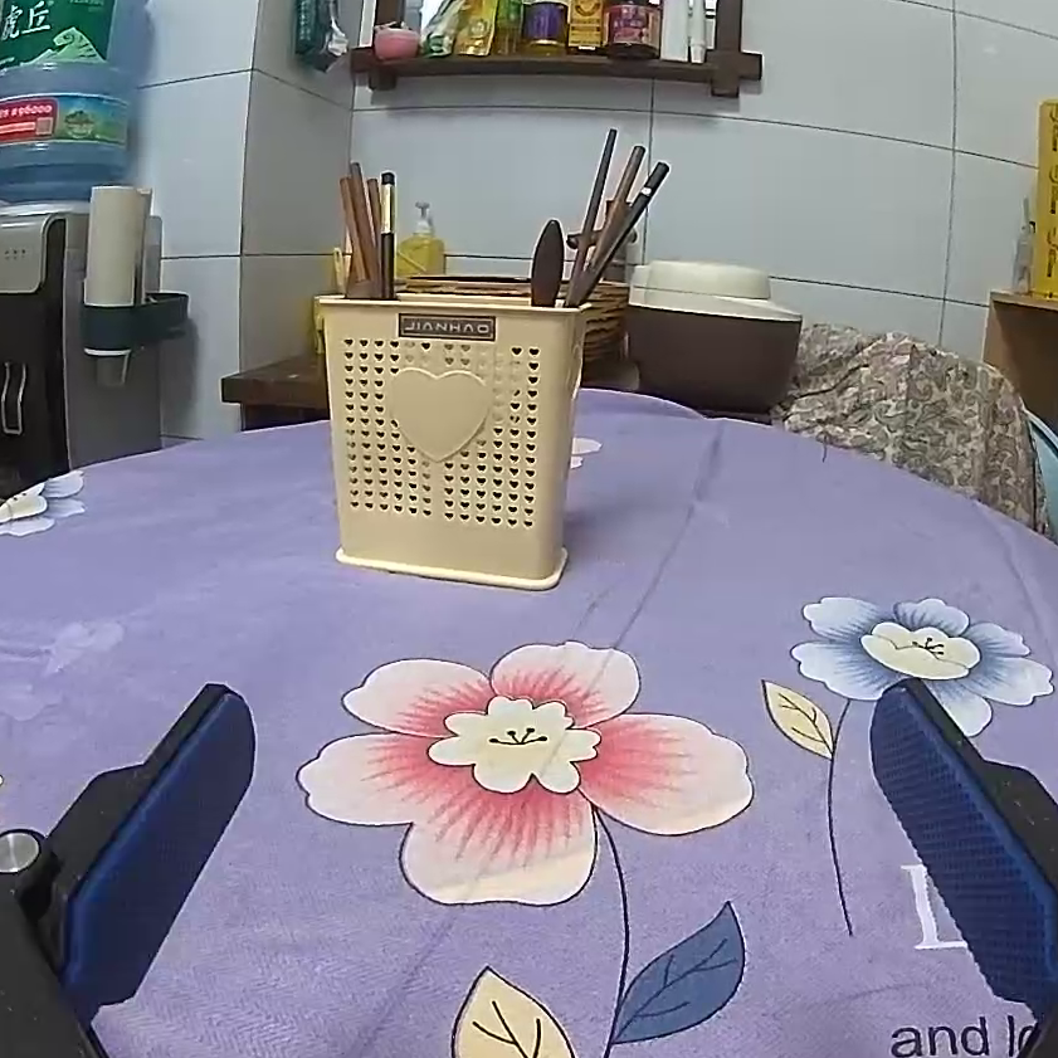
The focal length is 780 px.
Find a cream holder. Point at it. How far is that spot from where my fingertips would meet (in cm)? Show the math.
Where the fingertips would meet: at (568, 679), depth ~ 12.9 cm
Cream holder: at (452, 461), depth ~ 41.5 cm
Ahead = object depth - fingertip depth = 41.5 - 12.9 = 28.6 cm
Right of the fingertips ~ -6.0 cm
Down from the fingertips ~ -3.9 cm
Straight-line distance = sqrt(ahead**2 + right**2 + down**2) = sqrt(28.6**2 + (-6.0)**2 + (-3.9)**2) = 29.5 cm
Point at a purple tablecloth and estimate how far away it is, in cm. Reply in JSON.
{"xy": [261, 560], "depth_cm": 43.6}
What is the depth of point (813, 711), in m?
0.315
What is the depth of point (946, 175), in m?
1.279
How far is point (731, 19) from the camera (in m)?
1.236
